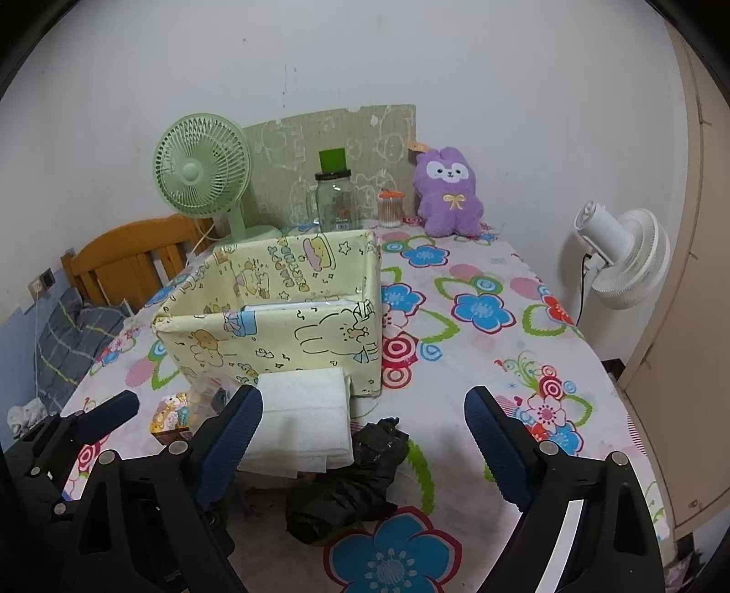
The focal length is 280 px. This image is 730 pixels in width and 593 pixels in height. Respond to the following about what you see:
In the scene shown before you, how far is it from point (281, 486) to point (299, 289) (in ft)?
0.76

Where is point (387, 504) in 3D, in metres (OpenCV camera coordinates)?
(0.016, 0.124, 0.151)

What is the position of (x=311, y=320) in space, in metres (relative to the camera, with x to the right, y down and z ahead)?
(-0.034, 0.005, 0.184)

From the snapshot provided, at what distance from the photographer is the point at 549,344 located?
0.853ft

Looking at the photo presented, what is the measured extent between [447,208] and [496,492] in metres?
0.48

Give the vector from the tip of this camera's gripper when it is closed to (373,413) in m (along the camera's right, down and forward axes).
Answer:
(0.008, 0.047, 0.095)

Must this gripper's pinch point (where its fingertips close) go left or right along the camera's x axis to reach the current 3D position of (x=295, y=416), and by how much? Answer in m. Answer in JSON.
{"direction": "left", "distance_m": 0.041}

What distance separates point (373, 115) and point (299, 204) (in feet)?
0.93

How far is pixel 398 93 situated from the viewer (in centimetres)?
48.4

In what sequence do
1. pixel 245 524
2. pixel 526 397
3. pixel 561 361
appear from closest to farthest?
pixel 245 524, pixel 526 397, pixel 561 361

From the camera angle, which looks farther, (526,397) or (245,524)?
(526,397)

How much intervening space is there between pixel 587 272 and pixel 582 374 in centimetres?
48.9

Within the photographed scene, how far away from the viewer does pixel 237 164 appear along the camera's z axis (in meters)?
0.41

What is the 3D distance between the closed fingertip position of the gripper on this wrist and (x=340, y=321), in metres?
0.07

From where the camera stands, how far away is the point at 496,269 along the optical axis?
1.325ft

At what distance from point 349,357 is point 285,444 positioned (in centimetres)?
8.5

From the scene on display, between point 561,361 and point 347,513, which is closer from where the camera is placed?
point 347,513

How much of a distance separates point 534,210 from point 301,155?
0.61m

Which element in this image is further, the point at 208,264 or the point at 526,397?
the point at 208,264

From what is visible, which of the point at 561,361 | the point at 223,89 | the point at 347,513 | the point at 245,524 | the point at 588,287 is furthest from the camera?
the point at 588,287

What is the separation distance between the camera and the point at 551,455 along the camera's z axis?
0.201 ft

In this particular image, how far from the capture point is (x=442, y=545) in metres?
0.13

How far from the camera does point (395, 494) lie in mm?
163

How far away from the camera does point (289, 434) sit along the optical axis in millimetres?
145

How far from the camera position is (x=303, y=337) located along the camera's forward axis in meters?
0.19

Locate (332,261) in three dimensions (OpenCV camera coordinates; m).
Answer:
(-0.034, -0.058, 0.315)

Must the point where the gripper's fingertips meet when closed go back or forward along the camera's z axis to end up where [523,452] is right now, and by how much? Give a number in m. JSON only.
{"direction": "back", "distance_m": 0.063}
